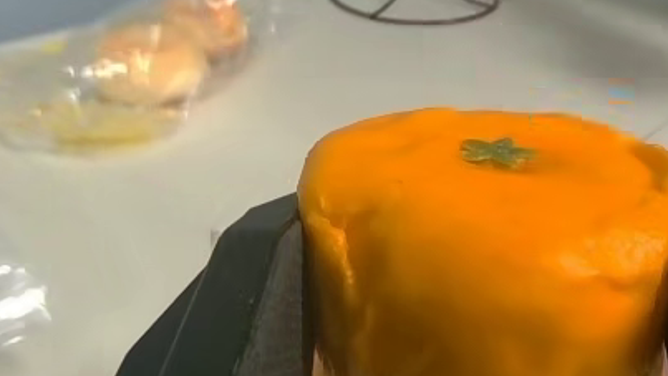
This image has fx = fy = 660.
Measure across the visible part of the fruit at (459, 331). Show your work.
Actual span ≈ 4.3 cm
Edge pixels: (315, 331), (662, 331)
Apparent span = 662 - 315 = 347 px
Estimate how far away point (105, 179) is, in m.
0.330
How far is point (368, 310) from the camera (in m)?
0.076
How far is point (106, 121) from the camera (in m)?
0.373
